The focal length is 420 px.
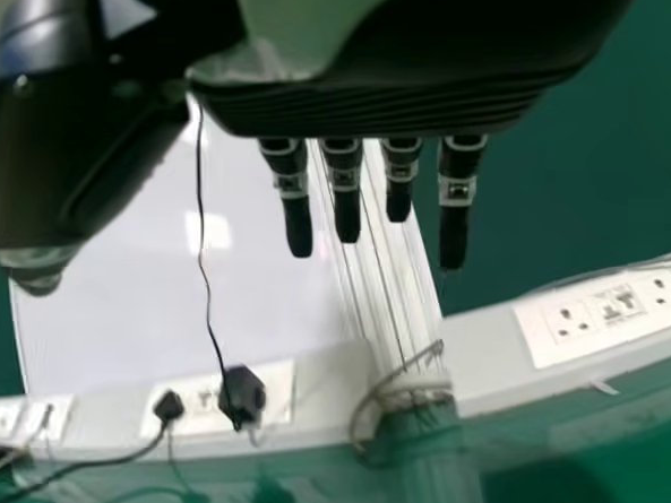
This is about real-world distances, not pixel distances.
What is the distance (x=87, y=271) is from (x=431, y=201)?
0.515m

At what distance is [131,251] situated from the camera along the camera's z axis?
1.927 ft

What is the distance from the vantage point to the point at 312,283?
0.516 metres

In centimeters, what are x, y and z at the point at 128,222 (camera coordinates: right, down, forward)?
(-30.7, -4.3, 59.5)

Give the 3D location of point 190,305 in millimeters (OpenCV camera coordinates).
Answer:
(-194, 72, 552)

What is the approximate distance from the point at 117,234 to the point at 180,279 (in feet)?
0.449

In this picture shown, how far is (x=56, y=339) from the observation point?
59.7 cm

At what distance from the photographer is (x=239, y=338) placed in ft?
1.721

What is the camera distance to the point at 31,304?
0.619 meters

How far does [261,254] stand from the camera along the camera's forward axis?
540mm

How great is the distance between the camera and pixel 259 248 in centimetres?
54.2

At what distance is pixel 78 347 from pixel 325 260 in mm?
411

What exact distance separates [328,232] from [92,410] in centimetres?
42.3

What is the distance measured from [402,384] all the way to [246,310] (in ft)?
0.714

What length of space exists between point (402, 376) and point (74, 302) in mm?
507

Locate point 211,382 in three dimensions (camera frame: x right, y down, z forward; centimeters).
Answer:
(-15.1, 15.8, 49.2)

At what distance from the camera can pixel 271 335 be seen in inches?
20.23

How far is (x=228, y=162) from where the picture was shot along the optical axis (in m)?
0.571
